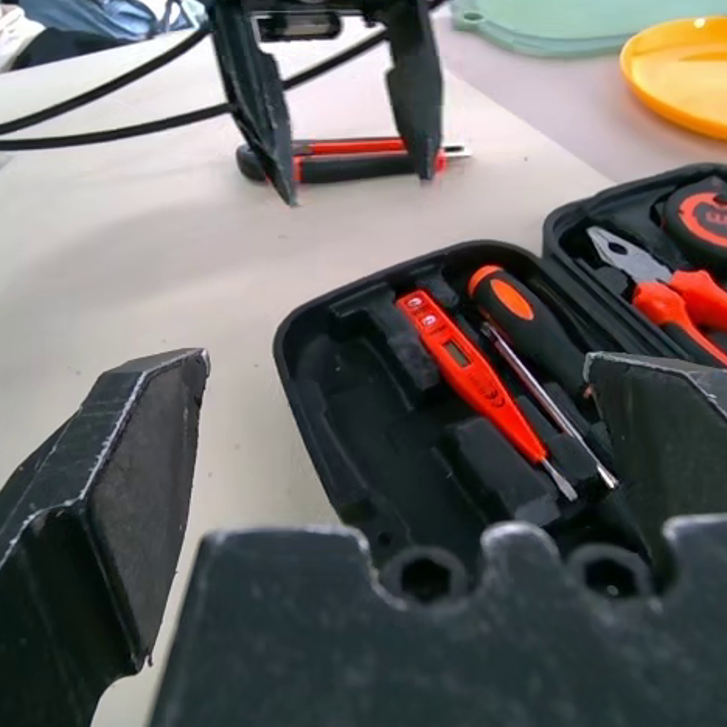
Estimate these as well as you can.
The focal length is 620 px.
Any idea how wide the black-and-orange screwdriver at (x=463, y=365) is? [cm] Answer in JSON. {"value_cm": 1.5}
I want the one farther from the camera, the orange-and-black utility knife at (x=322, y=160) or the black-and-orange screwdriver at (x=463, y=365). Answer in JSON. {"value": "orange-and-black utility knife"}
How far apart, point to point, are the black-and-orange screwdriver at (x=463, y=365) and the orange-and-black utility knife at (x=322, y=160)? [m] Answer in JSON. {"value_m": 0.195}
